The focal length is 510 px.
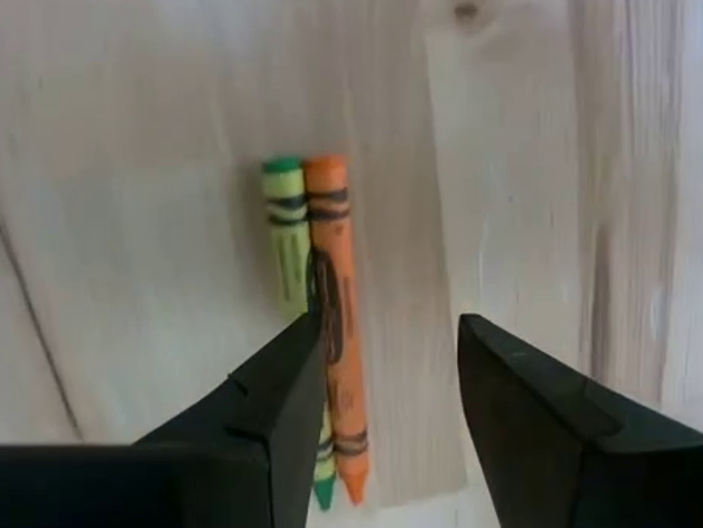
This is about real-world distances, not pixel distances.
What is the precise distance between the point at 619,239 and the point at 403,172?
57mm

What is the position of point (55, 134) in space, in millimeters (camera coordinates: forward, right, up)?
(100, -59, 26)

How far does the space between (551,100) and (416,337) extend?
0.062 metres

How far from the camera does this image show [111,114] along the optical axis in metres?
0.100

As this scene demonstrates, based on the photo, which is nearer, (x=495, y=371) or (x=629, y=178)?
(x=495, y=371)

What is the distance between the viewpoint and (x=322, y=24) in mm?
99

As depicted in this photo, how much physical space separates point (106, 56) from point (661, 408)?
163mm

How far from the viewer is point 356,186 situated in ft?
0.363

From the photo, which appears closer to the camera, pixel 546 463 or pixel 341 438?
pixel 546 463

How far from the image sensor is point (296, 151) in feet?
0.350

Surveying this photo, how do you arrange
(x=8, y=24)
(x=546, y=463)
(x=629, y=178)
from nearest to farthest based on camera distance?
(x=546, y=463), (x=8, y=24), (x=629, y=178)

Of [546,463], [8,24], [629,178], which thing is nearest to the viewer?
[546,463]

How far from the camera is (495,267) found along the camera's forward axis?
12.1cm

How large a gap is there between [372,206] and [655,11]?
0.240 ft

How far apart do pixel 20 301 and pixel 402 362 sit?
8.8 cm

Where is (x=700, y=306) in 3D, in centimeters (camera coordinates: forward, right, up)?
(13.1, 9.2, -1.1)

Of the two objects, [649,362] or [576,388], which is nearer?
[576,388]

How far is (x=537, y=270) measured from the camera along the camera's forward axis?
0.122 meters

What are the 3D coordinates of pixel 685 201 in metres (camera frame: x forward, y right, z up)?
(0.121, 0.081, 0.015)

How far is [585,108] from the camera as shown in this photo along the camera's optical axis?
111 millimetres

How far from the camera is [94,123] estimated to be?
10.0cm

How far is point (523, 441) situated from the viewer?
0.077 meters

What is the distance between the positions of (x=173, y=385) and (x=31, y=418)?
3.4 cm
